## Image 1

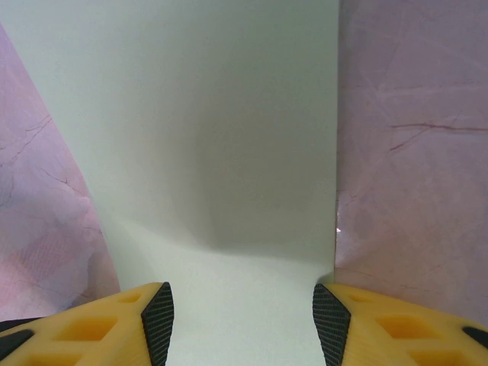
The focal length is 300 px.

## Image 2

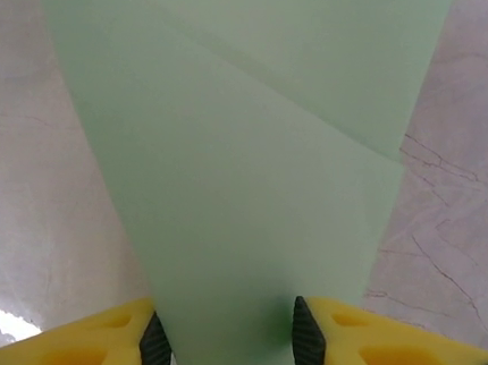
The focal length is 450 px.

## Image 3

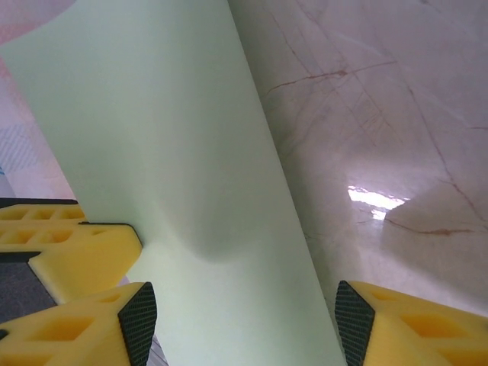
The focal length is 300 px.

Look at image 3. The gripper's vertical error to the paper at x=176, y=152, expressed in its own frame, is 3.8 centimeters up.
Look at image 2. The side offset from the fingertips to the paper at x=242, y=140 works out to 0.3 centimeters right.
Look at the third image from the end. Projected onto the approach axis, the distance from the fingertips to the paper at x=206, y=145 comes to 1.5 centimeters.
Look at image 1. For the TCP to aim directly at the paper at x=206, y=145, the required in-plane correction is 1.1 centimeters left and 4.4 centimeters up.
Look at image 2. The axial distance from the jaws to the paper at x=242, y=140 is 4.0 centimeters.
